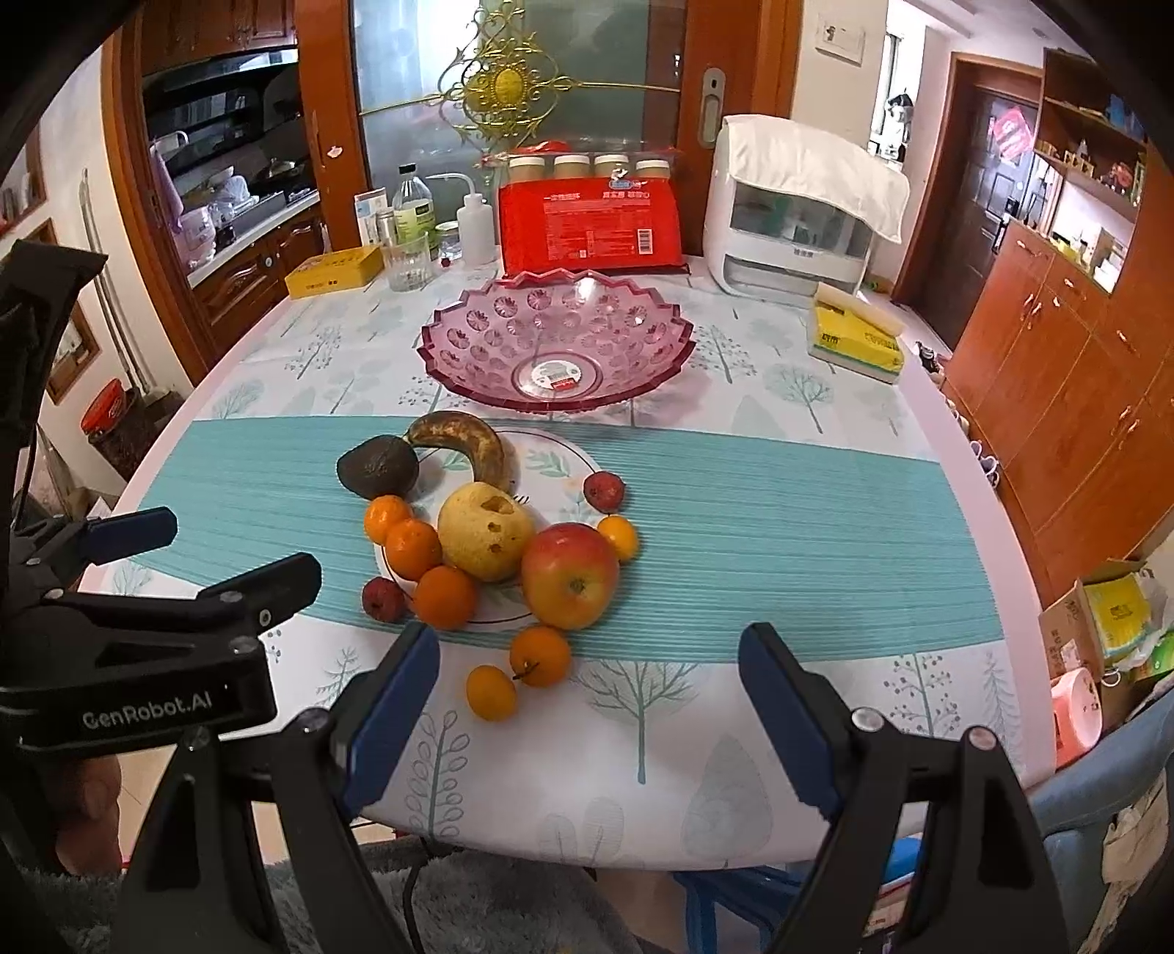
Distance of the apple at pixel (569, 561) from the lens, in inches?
10.7 inches
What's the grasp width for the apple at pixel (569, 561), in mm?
61 millimeters
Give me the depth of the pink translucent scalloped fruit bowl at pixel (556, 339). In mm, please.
507 millimeters
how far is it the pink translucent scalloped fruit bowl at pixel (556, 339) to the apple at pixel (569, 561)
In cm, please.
33.1 centimeters
